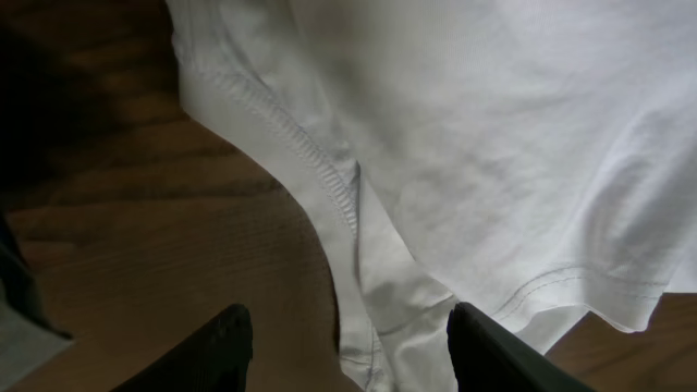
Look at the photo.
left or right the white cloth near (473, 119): right
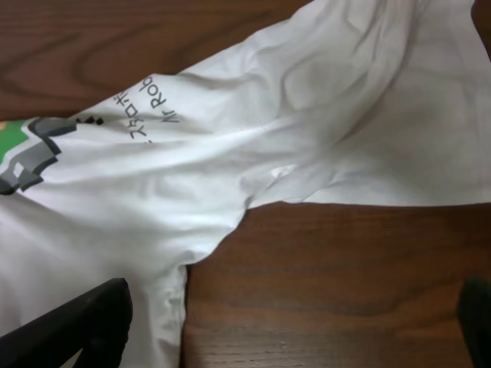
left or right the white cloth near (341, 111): right
